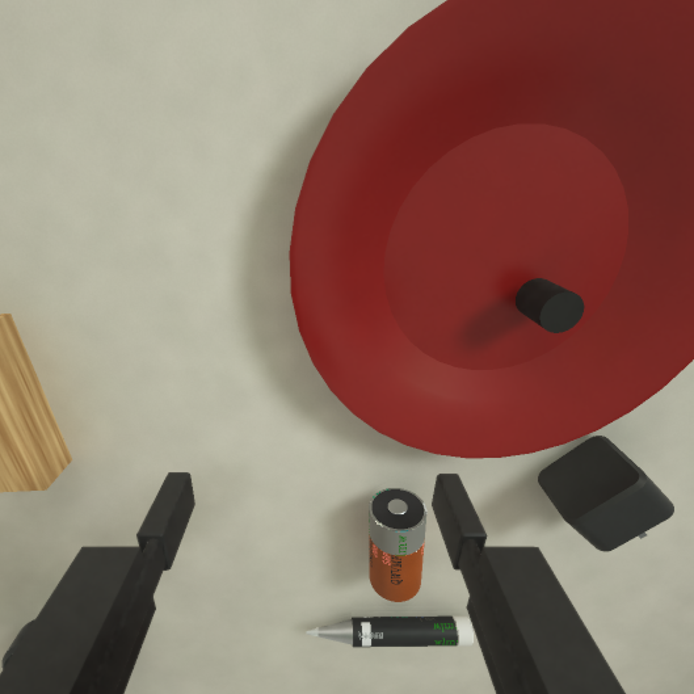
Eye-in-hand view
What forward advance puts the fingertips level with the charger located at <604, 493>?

about 2.1 inches

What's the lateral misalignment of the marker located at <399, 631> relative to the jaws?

right by 2.3 inches

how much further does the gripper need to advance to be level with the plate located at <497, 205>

about 3.2 inches

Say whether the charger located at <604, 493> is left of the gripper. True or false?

false

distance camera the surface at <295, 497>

about 9.6 inches

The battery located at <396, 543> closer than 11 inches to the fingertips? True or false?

true

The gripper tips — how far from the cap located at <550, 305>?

about 4.8 inches

